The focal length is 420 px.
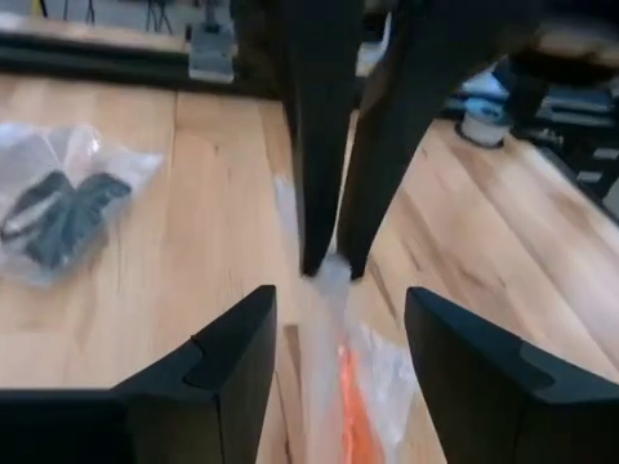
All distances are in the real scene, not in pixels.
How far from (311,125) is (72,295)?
214 millimetres

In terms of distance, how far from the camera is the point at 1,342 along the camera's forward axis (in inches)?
8.66

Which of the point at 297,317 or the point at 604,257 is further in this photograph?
the point at 604,257

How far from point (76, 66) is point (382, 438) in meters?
0.467

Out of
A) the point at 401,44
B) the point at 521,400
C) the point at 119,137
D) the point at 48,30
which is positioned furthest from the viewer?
the point at 48,30

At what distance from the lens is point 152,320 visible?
24.8cm

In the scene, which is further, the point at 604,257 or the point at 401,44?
the point at 604,257

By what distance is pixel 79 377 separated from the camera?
0.214 m

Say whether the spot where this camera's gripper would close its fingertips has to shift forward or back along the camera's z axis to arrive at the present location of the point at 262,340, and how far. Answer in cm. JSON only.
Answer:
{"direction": "back", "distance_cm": 2.3}

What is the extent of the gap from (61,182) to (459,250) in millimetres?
313

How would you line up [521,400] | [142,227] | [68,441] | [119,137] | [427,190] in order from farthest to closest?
[427,190]
[119,137]
[142,227]
[521,400]
[68,441]

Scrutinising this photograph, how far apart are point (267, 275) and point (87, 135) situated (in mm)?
198

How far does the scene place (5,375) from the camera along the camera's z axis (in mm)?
207

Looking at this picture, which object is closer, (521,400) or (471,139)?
(521,400)

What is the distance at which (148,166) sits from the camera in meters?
0.337

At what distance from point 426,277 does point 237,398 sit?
10.76 inches

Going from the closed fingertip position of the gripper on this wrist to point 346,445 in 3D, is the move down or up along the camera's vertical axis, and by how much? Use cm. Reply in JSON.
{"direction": "down", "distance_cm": 9.0}

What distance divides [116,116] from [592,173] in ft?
2.238

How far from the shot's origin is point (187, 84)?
1.548ft

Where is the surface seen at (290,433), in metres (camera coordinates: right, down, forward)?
(-0.010, 0.104, 0.213)

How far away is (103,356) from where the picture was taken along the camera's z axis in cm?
22.5

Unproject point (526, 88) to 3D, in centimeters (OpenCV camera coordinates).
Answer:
(28.7, -19.0, 55.1)

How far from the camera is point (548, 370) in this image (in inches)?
2.52

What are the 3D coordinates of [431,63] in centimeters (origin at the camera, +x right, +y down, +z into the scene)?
(3.1, -4.3, 10.6)

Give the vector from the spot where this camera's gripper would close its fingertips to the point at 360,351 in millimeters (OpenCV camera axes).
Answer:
(22, 54, 151)

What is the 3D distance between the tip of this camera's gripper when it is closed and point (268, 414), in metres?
0.137

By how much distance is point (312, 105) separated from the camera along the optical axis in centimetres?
10.4
